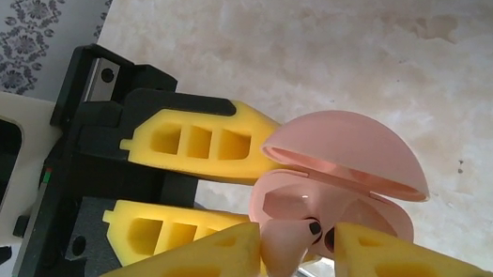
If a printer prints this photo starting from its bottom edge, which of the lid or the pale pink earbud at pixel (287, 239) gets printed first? the pale pink earbud
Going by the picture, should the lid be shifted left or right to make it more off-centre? right
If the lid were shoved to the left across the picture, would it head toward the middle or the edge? the middle
